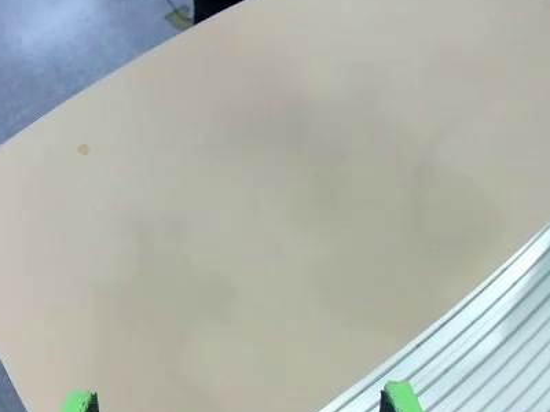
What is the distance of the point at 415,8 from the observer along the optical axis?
834 mm

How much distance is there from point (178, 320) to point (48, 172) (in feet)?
1.01

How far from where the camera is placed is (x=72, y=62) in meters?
1.89

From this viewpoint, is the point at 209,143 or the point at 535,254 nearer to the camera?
the point at 209,143

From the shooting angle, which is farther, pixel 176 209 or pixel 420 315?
pixel 176 209

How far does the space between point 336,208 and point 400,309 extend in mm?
162

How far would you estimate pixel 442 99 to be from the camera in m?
0.76

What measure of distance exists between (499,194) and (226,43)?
48.9 centimetres

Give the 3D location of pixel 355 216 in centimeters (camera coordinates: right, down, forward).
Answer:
(10.9, 1.3, 67.5)

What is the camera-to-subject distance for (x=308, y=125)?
731 millimetres

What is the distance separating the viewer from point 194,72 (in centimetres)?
77.1

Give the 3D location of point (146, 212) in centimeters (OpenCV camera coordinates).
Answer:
(-17.7, 0.7, 67.6)

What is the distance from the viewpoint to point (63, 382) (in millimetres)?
582

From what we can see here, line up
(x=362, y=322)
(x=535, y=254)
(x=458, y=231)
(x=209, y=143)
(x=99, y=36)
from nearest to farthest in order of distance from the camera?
(x=362, y=322) → (x=458, y=231) → (x=209, y=143) → (x=535, y=254) → (x=99, y=36)

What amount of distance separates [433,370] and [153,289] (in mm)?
444

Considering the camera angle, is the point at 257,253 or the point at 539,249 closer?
the point at 257,253

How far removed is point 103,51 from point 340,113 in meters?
1.50

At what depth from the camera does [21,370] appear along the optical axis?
585mm

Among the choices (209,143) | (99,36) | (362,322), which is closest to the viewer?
(362,322)

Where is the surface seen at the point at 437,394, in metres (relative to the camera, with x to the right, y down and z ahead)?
(0.258, 0.286, 0.710)

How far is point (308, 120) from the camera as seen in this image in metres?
0.73

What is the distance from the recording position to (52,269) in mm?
642

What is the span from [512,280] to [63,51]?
1879 mm
